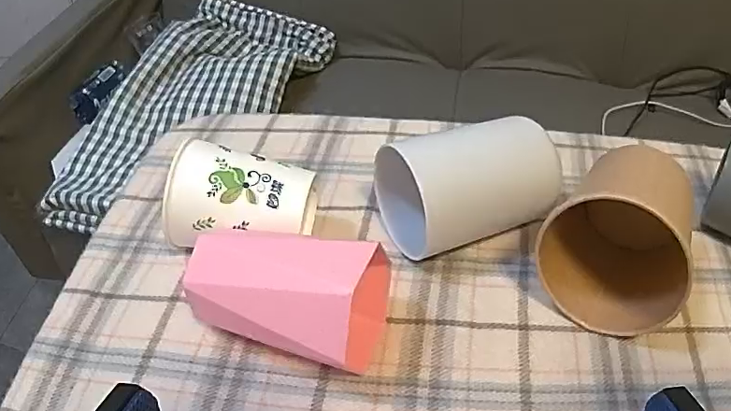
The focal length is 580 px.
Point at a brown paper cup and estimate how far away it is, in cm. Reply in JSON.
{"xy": [612, 248], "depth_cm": 35.5}
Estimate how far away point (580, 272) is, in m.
0.334
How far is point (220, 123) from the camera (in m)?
0.464
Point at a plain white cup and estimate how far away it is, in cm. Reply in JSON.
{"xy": [462, 186], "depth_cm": 31.6}
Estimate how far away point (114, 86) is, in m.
0.837
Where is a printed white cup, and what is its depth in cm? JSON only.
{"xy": [218, 186], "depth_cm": 30.9}
